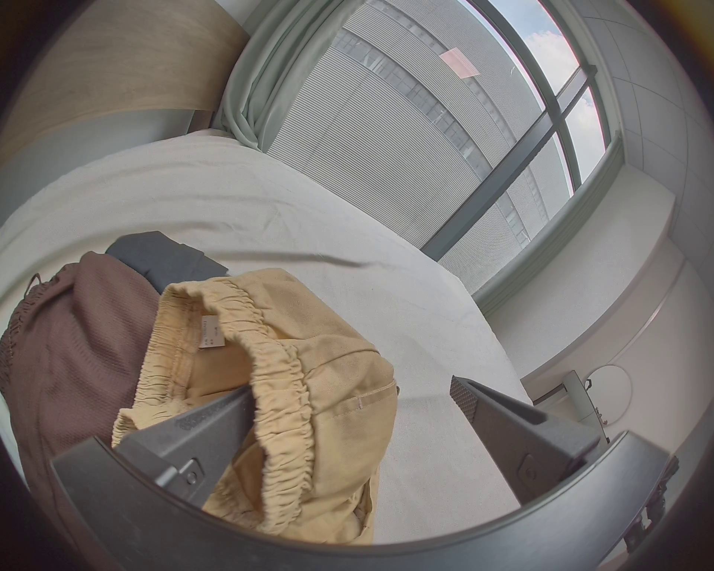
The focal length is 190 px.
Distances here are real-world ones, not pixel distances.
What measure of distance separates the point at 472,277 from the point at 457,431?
1556 millimetres

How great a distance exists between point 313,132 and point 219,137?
1.541 ft

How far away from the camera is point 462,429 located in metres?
0.317

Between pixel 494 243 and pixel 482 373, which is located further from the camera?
pixel 494 243

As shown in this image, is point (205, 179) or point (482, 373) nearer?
point (205, 179)

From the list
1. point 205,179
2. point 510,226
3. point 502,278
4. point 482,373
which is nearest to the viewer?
point 205,179

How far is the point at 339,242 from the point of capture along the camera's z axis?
1.810 ft

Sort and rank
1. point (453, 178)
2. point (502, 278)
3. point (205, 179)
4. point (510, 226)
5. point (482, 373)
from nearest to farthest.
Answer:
1. point (205, 179)
2. point (482, 373)
3. point (453, 178)
4. point (510, 226)
5. point (502, 278)

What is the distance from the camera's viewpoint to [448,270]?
1.472 meters

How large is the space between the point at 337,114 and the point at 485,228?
4.168 ft

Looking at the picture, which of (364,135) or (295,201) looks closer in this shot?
(295,201)

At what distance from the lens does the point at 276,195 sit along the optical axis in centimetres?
51.7

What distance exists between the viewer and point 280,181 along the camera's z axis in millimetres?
628

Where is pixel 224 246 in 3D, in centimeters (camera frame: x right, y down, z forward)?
(-21.3, -6.4, 27.3)

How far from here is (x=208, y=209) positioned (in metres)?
0.299

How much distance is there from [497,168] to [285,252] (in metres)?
1.560

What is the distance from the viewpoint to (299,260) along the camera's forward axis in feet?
1.236

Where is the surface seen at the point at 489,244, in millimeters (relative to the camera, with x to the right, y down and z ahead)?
(1094, -344, 1358)

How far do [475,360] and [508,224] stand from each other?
1.285 metres

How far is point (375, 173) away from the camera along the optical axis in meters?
1.032

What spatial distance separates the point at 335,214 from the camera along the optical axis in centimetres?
72.2

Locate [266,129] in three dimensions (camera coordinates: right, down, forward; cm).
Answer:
(-42.0, -73.4, 69.8)

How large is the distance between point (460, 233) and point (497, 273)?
70.0 cm
